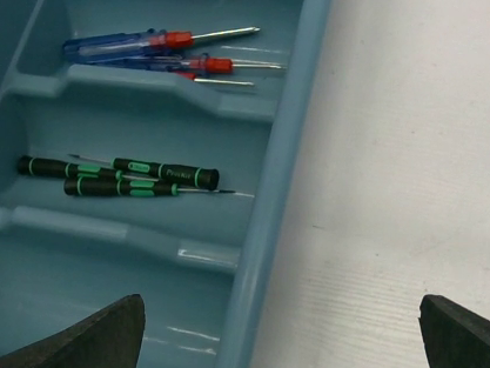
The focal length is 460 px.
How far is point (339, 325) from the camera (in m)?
0.345
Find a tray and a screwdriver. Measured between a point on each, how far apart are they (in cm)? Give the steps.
Tray: pixel (12, 259), depth ~ 37.8 cm
Screwdriver: pixel (121, 45), depth ~ 40.9 cm
Gap across the image ~ 20.5 cm
Depth gap = 40.9 - 37.8 = 3.1 cm
Distance = sqrt(gap across the image**2 + depth gap**2) = sqrt(20.5**2 + 3.1**2) = 20.7 cm
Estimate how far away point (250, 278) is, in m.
0.273
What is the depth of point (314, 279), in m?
0.358
